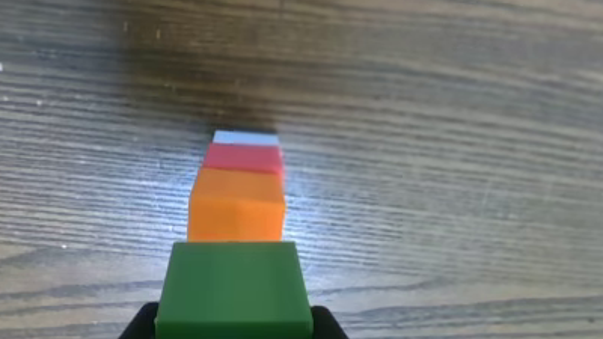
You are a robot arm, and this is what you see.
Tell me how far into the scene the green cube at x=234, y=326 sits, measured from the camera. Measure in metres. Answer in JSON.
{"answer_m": 0.079}
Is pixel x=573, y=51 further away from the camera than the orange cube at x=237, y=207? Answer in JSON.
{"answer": true}
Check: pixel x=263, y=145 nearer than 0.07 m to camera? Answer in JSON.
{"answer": false}
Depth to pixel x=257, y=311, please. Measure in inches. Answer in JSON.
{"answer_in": 3.2}
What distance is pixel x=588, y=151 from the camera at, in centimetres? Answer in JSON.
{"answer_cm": 22.2}
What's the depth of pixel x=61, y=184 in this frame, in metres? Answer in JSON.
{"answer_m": 0.200}
